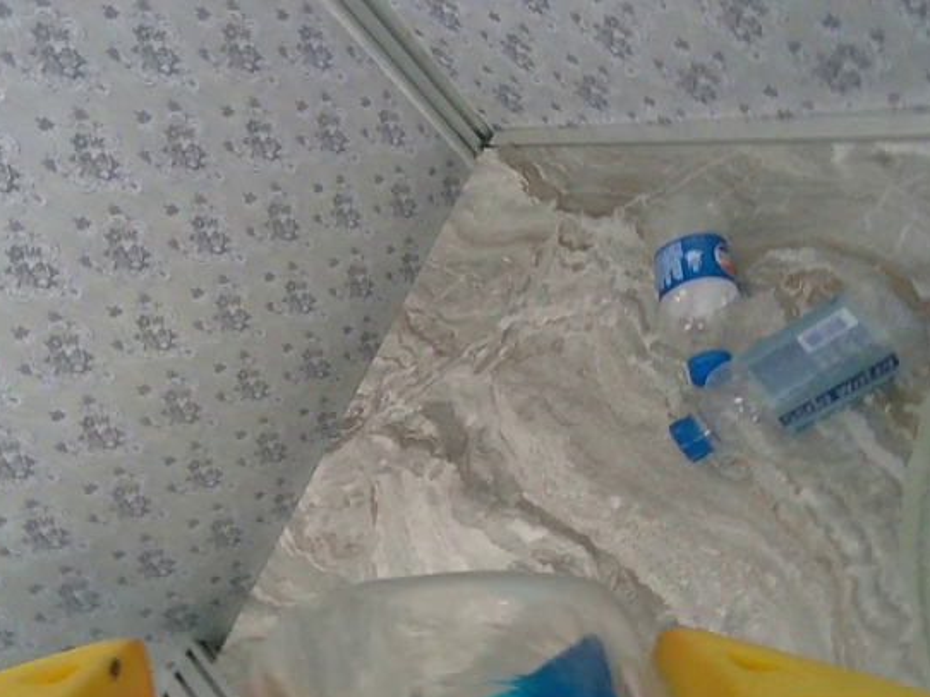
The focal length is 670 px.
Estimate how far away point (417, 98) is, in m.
0.807
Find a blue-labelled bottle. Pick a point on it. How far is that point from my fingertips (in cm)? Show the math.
Where the fingertips would meet: at (401, 666), depth ~ 9.3 cm
Blue-labelled bottle: at (862, 339), depth ~ 41.3 cm
Ahead = object depth - fingertip depth = 41.3 - 9.3 = 32.0 cm
Right of the fingertips ~ 29.0 cm
Down from the fingertips ~ -8.1 cm
Distance = sqrt(ahead**2 + right**2 + down**2) = sqrt(32.0**2 + 29.0**2 + (-8.1)**2) = 43.9 cm
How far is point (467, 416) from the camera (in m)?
0.674
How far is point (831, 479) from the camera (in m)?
0.445
